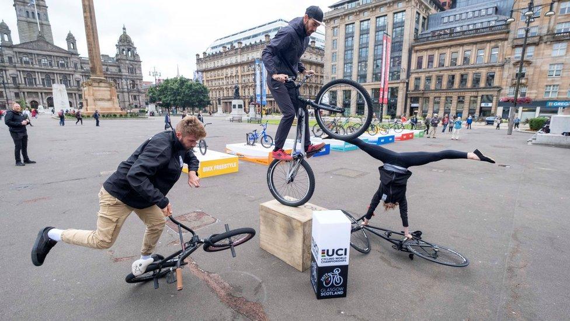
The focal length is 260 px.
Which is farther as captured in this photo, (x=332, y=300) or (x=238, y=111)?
(x=238, y=111)

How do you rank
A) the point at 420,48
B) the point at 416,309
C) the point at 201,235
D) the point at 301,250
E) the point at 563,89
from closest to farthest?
1. the point at 416,309
2. the point at 301,250
3. the point at 201,235
4. the point at 563,89
5. the point at 420,48

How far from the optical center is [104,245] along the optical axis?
2.83 m

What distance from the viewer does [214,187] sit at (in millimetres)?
7211

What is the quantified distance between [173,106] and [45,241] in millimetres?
84572

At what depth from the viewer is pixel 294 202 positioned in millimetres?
4047

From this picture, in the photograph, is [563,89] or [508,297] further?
[563,89]

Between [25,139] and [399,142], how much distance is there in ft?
63.0

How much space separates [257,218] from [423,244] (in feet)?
9.78

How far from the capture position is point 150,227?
9.95ft

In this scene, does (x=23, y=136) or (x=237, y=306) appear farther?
(x=23, y=136)

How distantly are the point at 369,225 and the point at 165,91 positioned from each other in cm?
8003

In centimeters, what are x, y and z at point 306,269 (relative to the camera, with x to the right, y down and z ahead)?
(31, 154, 366)

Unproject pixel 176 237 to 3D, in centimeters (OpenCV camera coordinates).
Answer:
(-187, 132, 448)

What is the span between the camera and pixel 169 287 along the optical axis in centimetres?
329

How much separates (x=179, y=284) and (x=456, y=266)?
3682mm

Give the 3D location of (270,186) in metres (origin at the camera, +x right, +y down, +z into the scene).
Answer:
(-0.25, 0.43, 4.34)

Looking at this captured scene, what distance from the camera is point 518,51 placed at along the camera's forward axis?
46875mm

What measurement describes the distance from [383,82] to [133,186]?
3549 cm

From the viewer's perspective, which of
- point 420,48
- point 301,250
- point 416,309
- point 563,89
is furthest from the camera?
point 420,48

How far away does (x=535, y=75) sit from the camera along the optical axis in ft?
148

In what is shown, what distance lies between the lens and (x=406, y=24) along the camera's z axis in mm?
56938

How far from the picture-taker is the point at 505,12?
54281 millimetres
